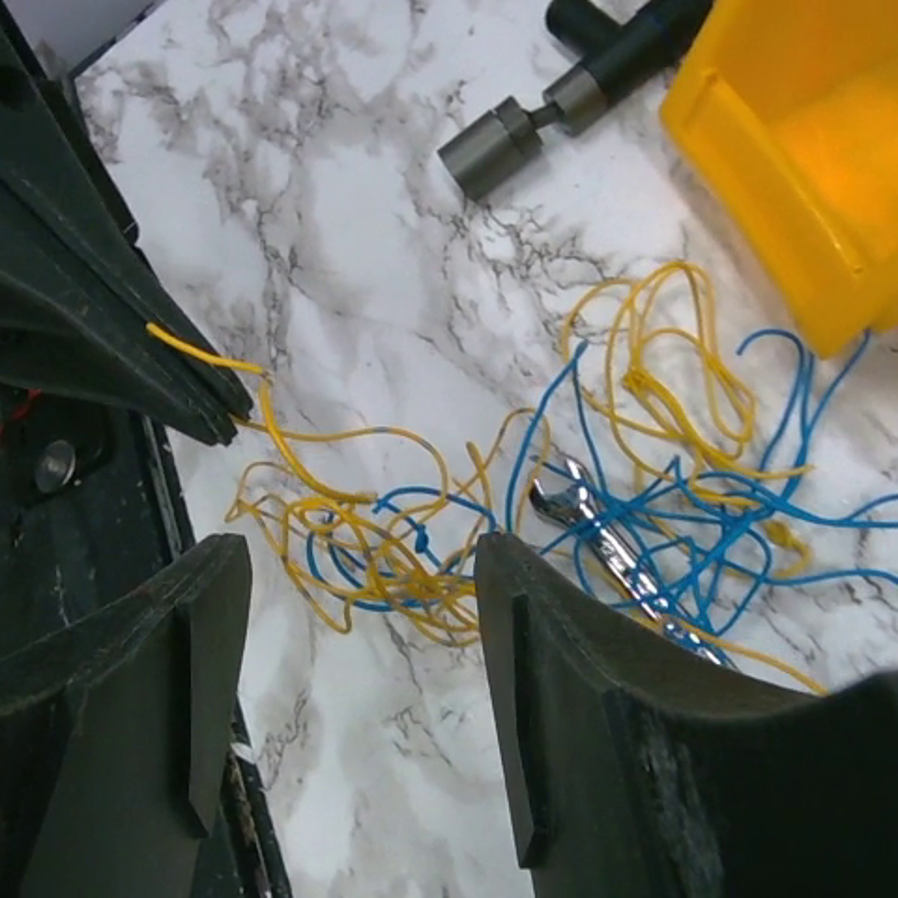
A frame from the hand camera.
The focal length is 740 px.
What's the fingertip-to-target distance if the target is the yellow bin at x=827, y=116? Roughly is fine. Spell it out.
Ten inches.
